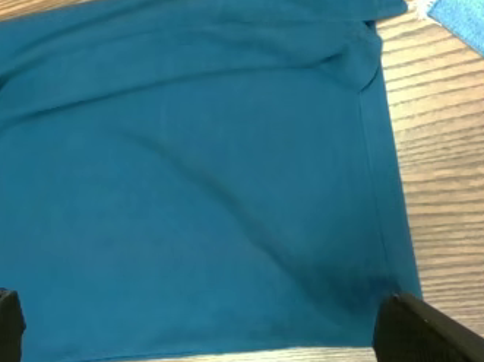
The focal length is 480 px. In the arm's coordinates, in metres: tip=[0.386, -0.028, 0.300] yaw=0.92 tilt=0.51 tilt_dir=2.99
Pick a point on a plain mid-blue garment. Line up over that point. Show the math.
Plain mid-blue garment: pixel (132, 139)
Spot straight below the gripper: (297, 190)
Gap right in the image ≈ -0.149 m
Gap up in the image ≈ 0.044 m
Image right, in the arm's axes = (cos(yaw), sin(yaw)) = (cos(0.92), sin(0.92)) = (0.606, 0.796)
Image up, in the arm's axes = (-sin(yaw), cos(yaw)) = (-0.796, 0.606)
Move = gap right × image right + gap up × image up = -0.149 × (0.606, 0.796) + 0.044 × (-0.796, 0.606) = (-0.125, -0.092) m
New position = tip + move = (0.386, -0.028) + (-0.125, -0.092) = (0.261, -0.120) m
Length of the move = √((-0.125)² + (-0.092)²) = 0.155 m
Already lined up (within 0.02 m)? 0.155 ≥ 0.02, so no
